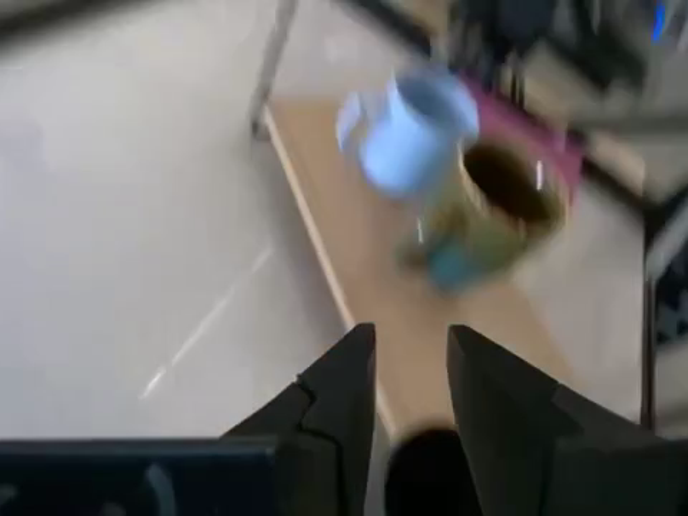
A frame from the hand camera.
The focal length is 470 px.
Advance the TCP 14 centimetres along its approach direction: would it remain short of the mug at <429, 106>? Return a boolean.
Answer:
True
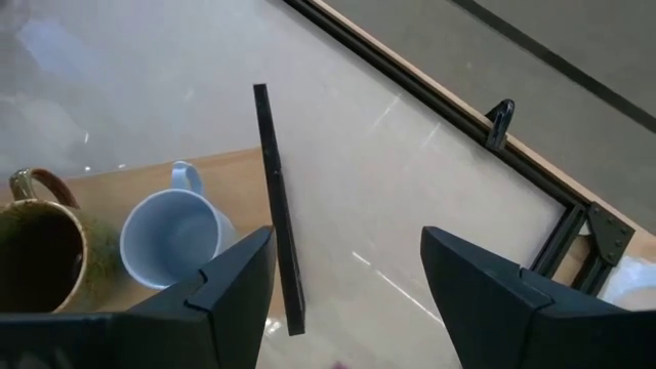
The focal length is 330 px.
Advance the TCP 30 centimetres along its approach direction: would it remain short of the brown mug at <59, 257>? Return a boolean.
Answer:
False
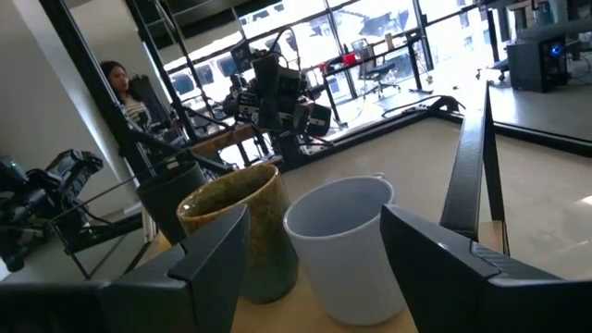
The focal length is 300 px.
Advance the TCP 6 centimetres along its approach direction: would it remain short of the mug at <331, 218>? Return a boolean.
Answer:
True
